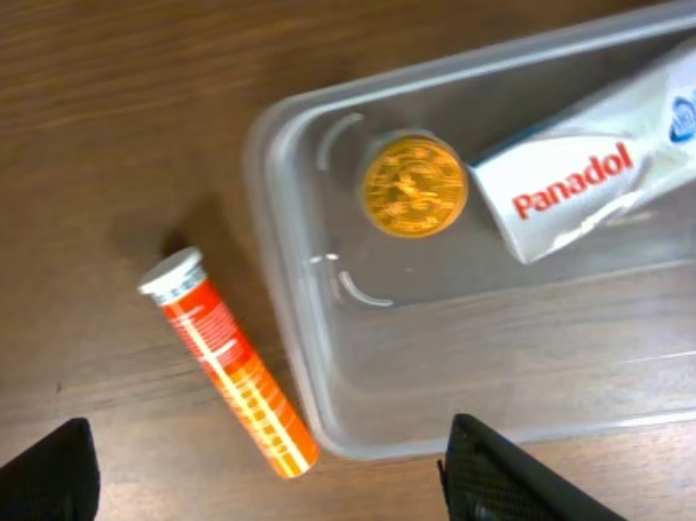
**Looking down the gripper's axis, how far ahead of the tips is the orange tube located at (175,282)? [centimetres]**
~15.3 centimetres

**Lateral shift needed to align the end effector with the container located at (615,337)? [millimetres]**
right: 181 millimetres

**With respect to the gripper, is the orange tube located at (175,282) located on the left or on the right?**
left

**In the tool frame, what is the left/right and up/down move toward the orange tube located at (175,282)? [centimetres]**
left: 4.7 centimetres and down: 4.9 centimetres

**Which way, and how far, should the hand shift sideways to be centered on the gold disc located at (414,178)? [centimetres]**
right: 5.6 centimetres

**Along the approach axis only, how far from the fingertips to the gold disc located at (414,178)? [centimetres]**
~12.8 centimetres

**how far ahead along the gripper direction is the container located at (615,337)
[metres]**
~0.158 metres

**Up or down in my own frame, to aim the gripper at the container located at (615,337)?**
down

